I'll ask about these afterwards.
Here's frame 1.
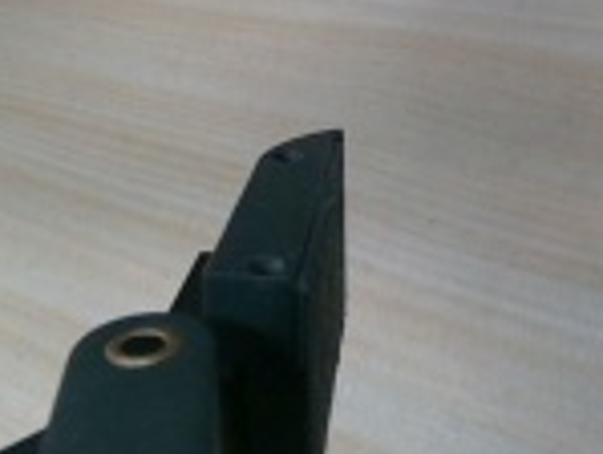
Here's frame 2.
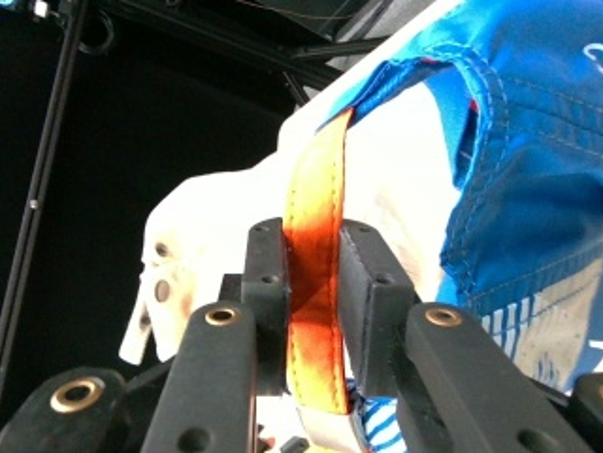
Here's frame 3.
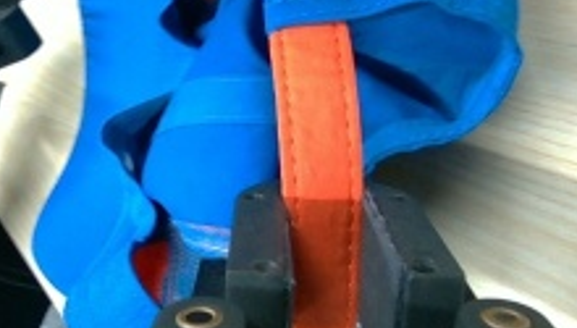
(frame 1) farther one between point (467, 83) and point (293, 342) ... point (467, 83)
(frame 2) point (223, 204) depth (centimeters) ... 25.2
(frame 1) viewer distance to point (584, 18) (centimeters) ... 16.8
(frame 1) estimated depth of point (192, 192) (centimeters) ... 19.4
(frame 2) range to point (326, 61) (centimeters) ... 184.6
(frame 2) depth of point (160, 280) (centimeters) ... 23.6
